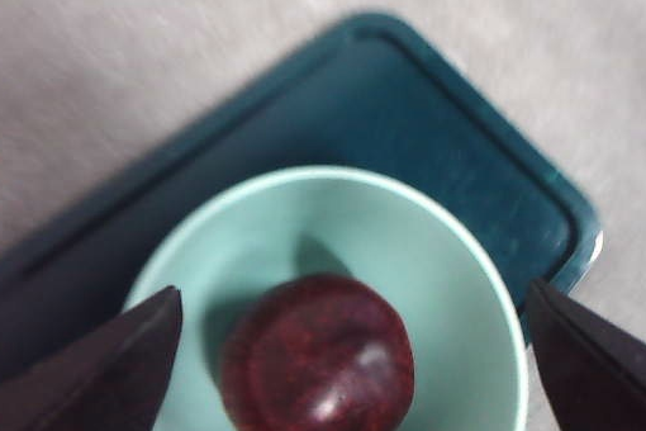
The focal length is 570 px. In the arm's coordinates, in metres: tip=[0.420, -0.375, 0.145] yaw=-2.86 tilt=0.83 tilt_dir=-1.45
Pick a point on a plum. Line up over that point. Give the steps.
Plum: at (318, 369)
Spot straight below the gripper: (329, 340)
Gap right in the image ≈ -0.002 m
Gap up in the image ≈ -0.008 m
Image right, in the arm's axes = (cos(yaw), sin(yaw)) = (cos(-2.86), sin(-2.86)) = (-0.961, -0.278)
Image up, in the arm's axes = (-sin(yaw), cos(yaw)) = (0.278, -0.961)
Move = gap right × image right + gap up × image up = -0.002 × (-0.961, -0.278) + (-0.008) × (0.278, -0.961) = (0.000, 0.008) m
Goal = tip + move = (0.420, -0.375) + (0.000, 0.008) = (0.420, -0.367) m
Distance to move = √(0.000² + 0.008²) = 0.008 m
Lined up before the move (within 0.02 m)? 0.008 < 0.02, so yes
